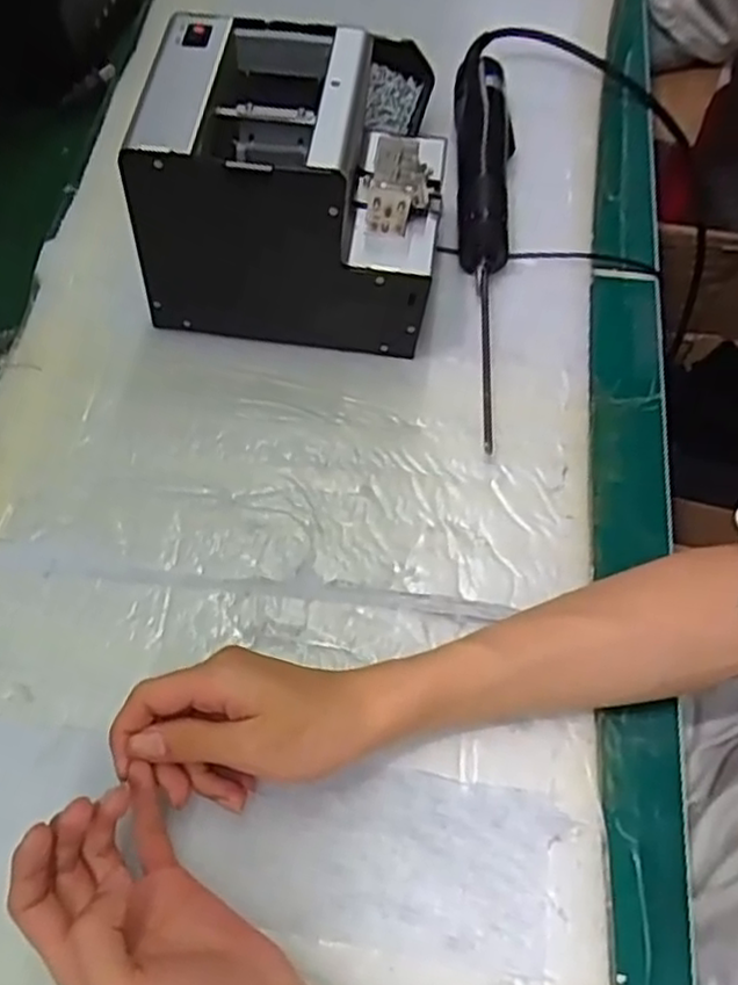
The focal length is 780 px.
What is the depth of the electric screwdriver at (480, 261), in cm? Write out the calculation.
Opposite edges: (483, 40), (491, 455)
True size across the view ≈ 29.3 cm
Size in the image = √((491 - 483)² + (455 - 40)²) = 415 px
Distance = focal length · true size / size in the image = 780 · 29.3 / 415 = 55.1 cm
